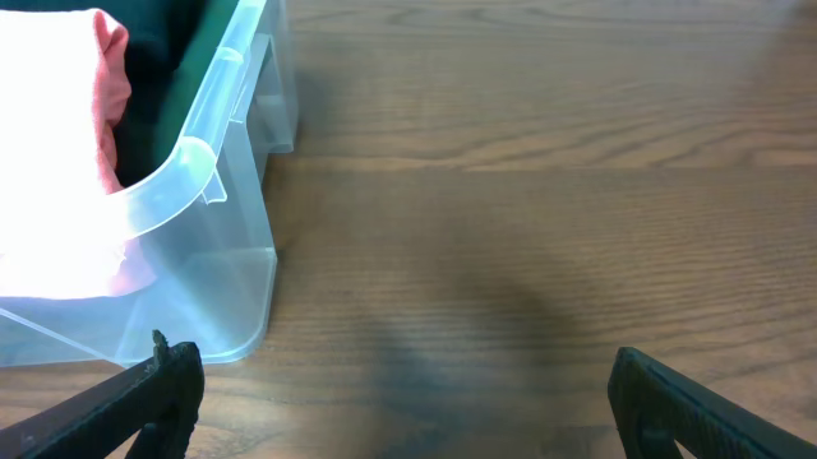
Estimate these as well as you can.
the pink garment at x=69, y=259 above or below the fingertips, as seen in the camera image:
above
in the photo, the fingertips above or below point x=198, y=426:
above
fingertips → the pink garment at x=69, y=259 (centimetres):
12.0
